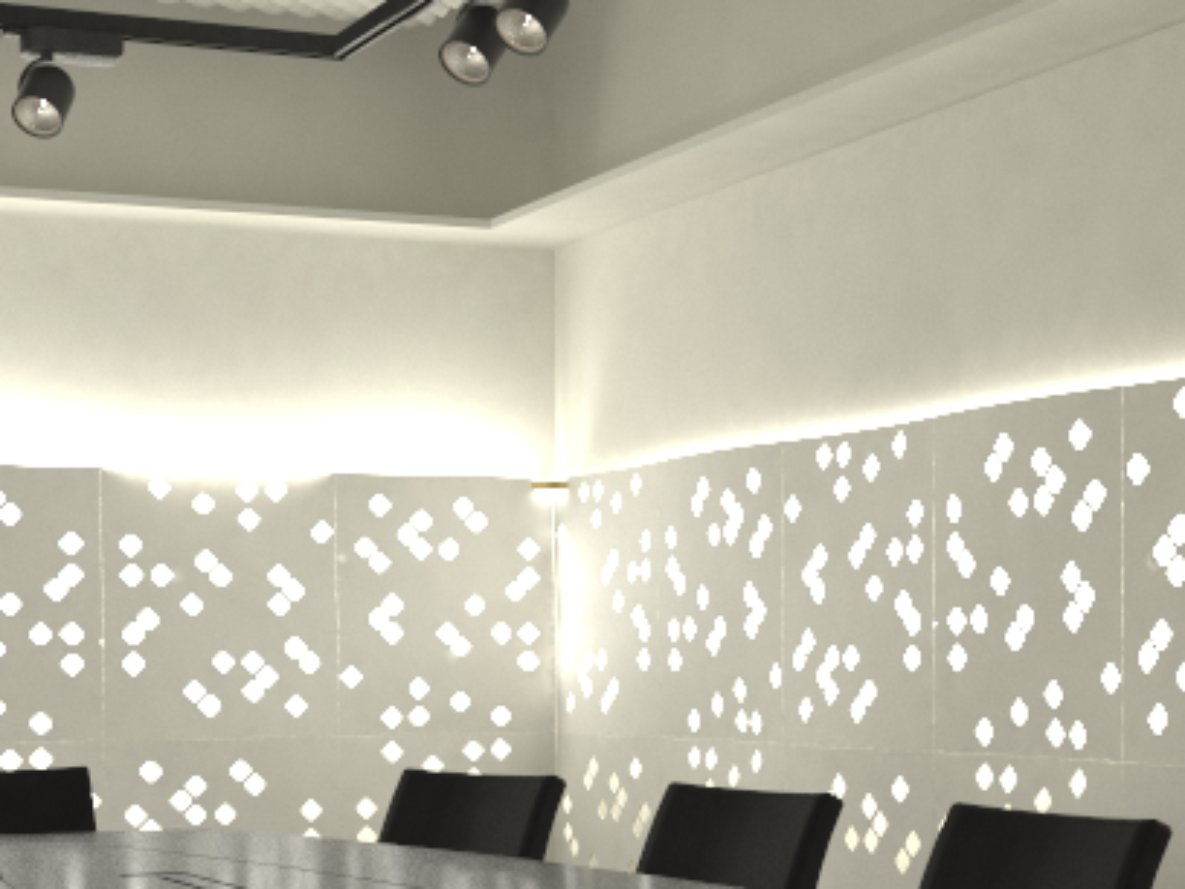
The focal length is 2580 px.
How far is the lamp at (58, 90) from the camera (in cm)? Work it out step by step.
Edges: (20, 49), (123, 49)
True span ~ 18.2 cm
Span in the image = 123 - 20 = 103 px
Depth = focal length * true span / span in the image = 2580 * 18.2 / 103 = 455.9 cm
